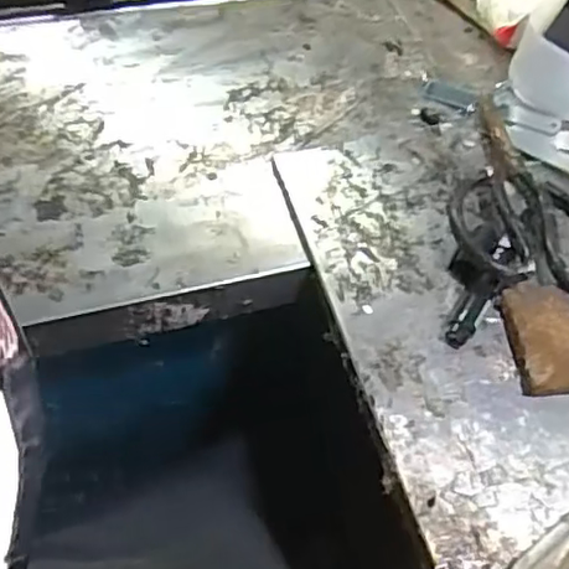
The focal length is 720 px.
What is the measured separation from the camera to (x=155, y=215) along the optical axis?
0.500 m

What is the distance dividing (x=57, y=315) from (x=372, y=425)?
202 millimetres

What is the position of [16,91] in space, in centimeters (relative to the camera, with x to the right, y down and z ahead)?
(-20.6, -14.9, 56.6)

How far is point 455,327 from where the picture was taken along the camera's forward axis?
1.422ft

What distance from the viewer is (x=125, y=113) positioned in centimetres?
55.6

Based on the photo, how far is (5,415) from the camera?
236mm

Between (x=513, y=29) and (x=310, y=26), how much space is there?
6.87 inches

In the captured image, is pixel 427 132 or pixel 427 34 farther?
pixel 427 34

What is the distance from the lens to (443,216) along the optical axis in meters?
0.496

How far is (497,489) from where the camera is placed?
0.390 meters

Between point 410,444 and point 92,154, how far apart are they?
1.002 ft

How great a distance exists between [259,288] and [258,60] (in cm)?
22.5

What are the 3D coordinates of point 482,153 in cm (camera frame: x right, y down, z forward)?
(15.0, -9.9, 54.2)

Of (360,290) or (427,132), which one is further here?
(427,132)

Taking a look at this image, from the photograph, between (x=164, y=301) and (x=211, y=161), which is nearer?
(x=164, y=301)

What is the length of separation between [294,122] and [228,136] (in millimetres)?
53

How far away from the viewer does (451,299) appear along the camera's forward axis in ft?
1.507

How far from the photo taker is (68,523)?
49.0 cm

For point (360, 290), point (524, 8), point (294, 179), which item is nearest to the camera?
point (360, 290)

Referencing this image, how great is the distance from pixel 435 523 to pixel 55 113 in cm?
40.1

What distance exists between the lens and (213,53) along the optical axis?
1.952 feet

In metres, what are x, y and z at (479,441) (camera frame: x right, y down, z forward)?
(0.110, 0.089, 0.406)

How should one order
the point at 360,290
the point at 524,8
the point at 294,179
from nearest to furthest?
the point at 360,290, the point at 294,179, the point at 524,8
